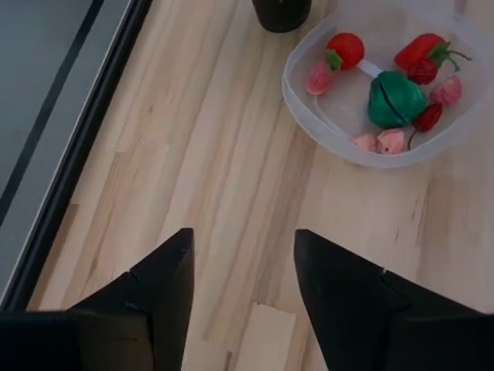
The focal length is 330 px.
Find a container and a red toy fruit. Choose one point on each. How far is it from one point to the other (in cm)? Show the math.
Container: at (387, 21), depth ≈ 37.8 cm
Red toy fruit: at (346, 47), depth ≈ 34.6 cm
Gap in the image plane ≈ 7.5 cm
Depth gap = 37.8 - 34.6 = 3.2 cm
Distance = sqrt(gap in the image plane^2 + depth gap^2) = sqrt(7.5^2 + 3.2^2) = 8.2 cm
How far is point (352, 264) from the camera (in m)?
0.078
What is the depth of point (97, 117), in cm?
43.8
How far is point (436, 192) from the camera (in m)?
0.316
